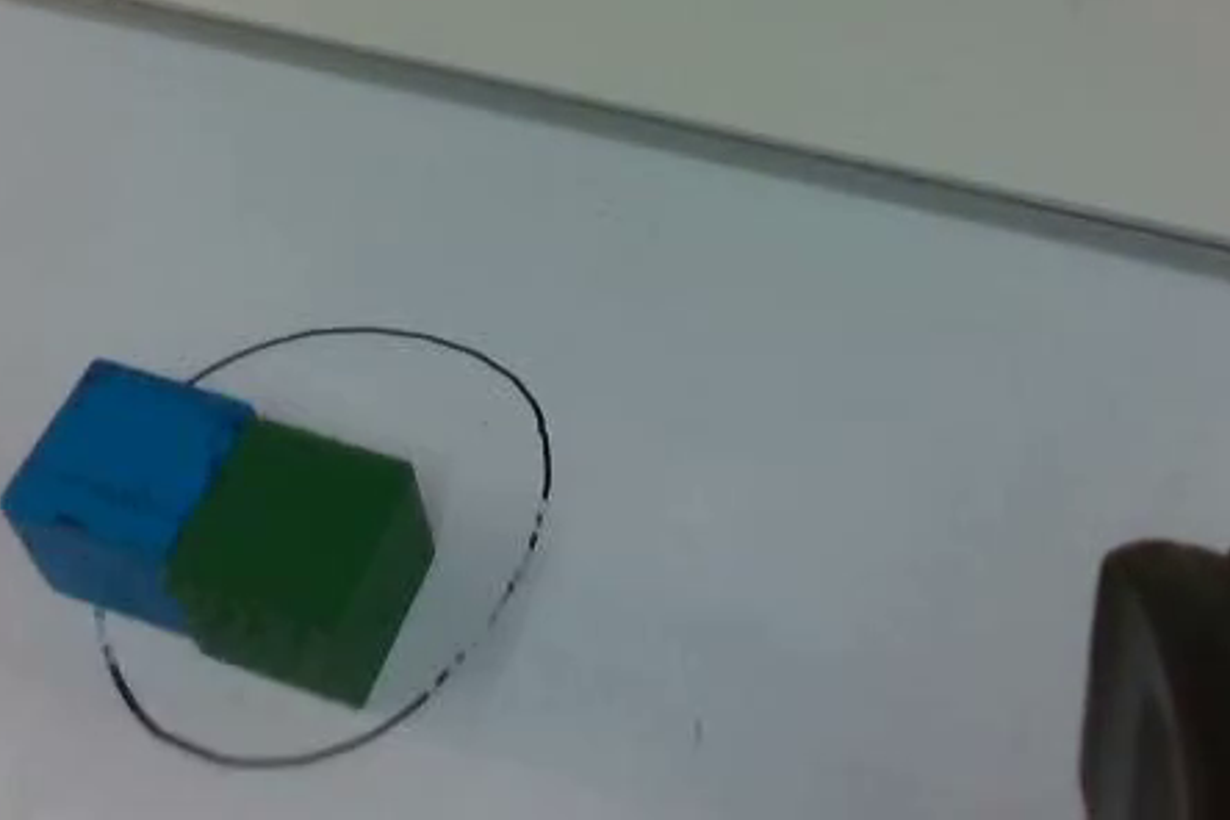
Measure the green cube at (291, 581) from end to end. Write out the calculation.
Actual span ~ 6.2 cm
Edge pixels: (261, 671), (340, 443)
Span in the image = sqrt((340 - 261)**2 + (671 - 443)**2) = 241 px
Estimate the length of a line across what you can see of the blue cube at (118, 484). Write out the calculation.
Actual span ~ 6.4 cm
Edge pixels: (82, 599), (154, 375)
Span in the image = sqrt((154 - 82)**2 + (599 - 375)**2) = 235 px
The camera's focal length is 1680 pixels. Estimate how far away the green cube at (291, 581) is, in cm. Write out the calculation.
Distance = focal length * actual span / span in the image = 1680 * 6.2 / 241 = 43.2 cm
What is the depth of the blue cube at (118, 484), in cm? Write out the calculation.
Distance = focal length * actual span / span in the image = 1680 * 6.4 / 235 = 45.8 cm
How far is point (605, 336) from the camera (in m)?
0.52
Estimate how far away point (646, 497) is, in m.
0.48
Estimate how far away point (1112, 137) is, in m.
0.56
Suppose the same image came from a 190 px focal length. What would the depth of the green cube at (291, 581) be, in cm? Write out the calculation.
Distance = focal length * actual span / span in the image = 190 * 6.2 / 241 = 4.9 cm
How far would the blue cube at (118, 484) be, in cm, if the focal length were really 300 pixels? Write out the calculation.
Distance = focal length * actual span / span in the image = 300 * 6.4 / 235 = 8.2 cm
